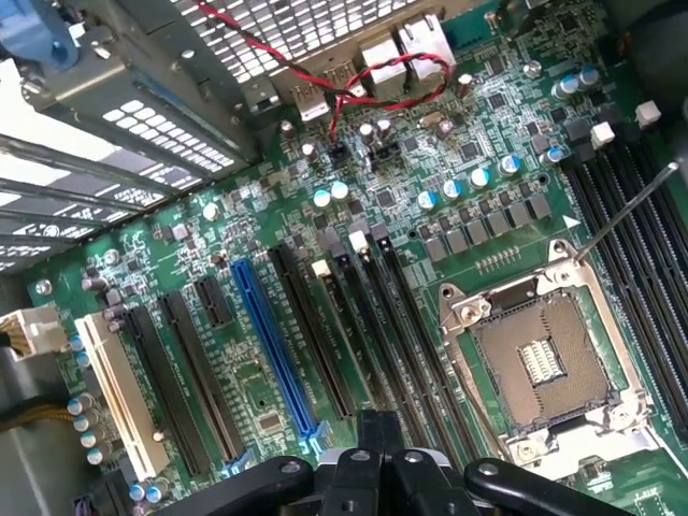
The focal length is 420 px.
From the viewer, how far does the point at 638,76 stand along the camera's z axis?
195 mm

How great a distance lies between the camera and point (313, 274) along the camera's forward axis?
8.29 inches

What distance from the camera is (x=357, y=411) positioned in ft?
0.689

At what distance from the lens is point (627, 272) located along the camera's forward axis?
0.196 metres

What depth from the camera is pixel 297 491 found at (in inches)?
3.50

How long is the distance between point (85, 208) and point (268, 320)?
95 mm

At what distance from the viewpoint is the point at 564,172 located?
0.649 feet

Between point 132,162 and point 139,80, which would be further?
point 132,162

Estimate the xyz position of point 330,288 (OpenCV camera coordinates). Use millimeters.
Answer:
(-6, 12, 196)

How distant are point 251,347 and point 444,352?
97 mm

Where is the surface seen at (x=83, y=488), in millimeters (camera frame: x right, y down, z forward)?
(-134, 116, 215)

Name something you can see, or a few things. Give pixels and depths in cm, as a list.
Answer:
- bare processor socket (538, 359): 20.2 cm

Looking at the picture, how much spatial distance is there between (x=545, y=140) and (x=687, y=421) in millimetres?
145

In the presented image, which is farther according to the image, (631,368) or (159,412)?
(159,412)

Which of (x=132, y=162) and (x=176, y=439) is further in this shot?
(x=176, y=439)

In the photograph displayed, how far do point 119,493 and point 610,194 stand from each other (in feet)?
0.919

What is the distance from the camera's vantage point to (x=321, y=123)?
0.680 ft

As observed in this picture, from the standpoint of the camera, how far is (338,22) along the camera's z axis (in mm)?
160
